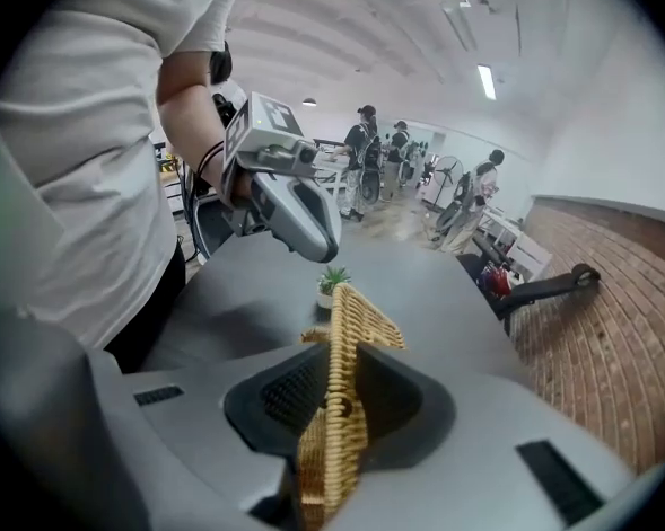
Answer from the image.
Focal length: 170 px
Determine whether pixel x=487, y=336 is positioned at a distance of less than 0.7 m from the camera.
yes
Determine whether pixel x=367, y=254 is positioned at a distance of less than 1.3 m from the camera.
yes
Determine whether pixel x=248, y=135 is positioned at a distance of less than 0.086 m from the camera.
no
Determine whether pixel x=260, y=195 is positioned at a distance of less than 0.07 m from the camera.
no
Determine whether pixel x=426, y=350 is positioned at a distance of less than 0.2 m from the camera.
no
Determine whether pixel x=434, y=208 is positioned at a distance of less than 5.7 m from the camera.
yes
